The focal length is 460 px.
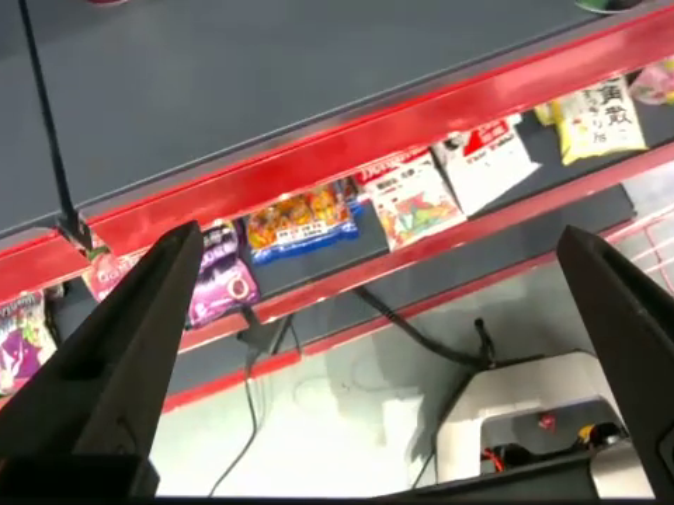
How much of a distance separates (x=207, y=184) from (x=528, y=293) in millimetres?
1014

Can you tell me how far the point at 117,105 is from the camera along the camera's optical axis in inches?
12.36

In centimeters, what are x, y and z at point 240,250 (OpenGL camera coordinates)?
(-14.5, 0.2, -69.4)

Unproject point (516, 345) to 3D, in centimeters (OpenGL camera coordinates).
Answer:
(44.3, -23.3, -111.9)

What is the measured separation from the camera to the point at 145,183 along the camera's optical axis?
0.966ft

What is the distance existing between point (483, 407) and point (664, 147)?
1.902 feet

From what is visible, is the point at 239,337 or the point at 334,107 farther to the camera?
the point at 239,337

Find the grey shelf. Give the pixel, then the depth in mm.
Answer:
[252,70], 310 mm

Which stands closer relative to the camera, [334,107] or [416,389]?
[334,107]

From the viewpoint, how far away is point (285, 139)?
294 mm

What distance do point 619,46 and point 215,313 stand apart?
0.572 meters

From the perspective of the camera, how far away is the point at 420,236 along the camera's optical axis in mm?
684

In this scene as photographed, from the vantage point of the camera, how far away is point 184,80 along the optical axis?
314 mm

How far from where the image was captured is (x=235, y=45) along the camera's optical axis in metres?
0.318

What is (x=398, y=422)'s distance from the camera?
1.115m

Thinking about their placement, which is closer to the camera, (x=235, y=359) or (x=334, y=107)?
(x=334, y=107)

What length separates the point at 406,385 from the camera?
1.123 m

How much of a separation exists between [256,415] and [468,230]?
726 millimetres
